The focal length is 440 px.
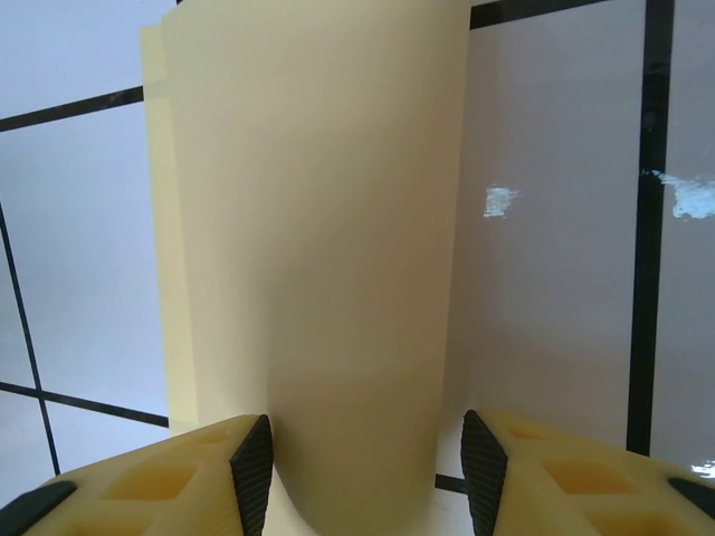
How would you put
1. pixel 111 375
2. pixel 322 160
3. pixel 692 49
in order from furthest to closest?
pixel 111 375, pixel 322 160, pixel 692 49

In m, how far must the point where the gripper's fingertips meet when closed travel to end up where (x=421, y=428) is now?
0.015

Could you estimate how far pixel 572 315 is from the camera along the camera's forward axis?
0.086m

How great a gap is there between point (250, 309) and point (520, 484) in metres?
0.073

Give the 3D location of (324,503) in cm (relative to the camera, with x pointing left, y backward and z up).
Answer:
(0.8, -11.3, -6.0)

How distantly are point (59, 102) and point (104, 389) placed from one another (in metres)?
0.096

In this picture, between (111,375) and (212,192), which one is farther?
(111,375)

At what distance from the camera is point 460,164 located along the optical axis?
89 millimetres

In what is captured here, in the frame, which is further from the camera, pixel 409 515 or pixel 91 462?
pixel 91 462

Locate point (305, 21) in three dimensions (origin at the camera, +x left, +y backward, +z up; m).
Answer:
(0.011, -0.091, 0.052)

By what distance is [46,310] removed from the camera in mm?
160

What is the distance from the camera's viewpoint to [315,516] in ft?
0.377

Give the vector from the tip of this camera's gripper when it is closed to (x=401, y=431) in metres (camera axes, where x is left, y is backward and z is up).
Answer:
(-0.008, -0.010, -0.003)

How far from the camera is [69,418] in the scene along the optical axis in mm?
168

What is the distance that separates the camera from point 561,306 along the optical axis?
0.087 m

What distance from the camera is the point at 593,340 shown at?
85mm

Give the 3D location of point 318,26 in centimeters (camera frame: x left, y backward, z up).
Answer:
(0.8, -8.9, 5.0)

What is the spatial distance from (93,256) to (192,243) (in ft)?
0.162

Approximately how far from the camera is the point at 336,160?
0.093 meters

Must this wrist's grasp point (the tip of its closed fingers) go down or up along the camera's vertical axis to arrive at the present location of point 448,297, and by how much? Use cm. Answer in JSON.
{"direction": "up", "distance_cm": 2.9}

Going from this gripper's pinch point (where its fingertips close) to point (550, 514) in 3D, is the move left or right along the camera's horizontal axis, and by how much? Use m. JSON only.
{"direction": "right", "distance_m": 0.022}

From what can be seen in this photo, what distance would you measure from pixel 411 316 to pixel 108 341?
0.360 ft

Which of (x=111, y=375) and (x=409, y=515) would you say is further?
(x=111, y=375)

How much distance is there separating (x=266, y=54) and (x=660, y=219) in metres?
0.085

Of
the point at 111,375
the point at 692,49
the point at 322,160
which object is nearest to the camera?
the point at 692,49

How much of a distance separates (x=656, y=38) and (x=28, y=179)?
0.179 m

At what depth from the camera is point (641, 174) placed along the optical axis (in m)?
0.077
